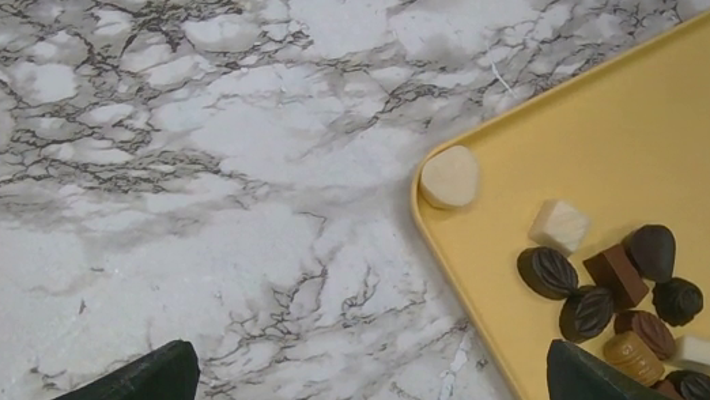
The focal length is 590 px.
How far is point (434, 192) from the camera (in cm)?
31.2
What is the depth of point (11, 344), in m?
0.276
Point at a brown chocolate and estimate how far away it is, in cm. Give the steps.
Pixel: (611, 268)
Endpoints: (601, 252), (634, 306)
Apparent size = √((634 - 601)² + (306 - 252)²) = 63 px
Physical size ≈ 3.5 cm
Distance from the camera = focal length · physical size / apparent size = 590 · 3.5 / 63 = 32.8 cm
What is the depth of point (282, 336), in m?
0.303
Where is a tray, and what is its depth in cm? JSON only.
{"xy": [699, 139], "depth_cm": 37.5}
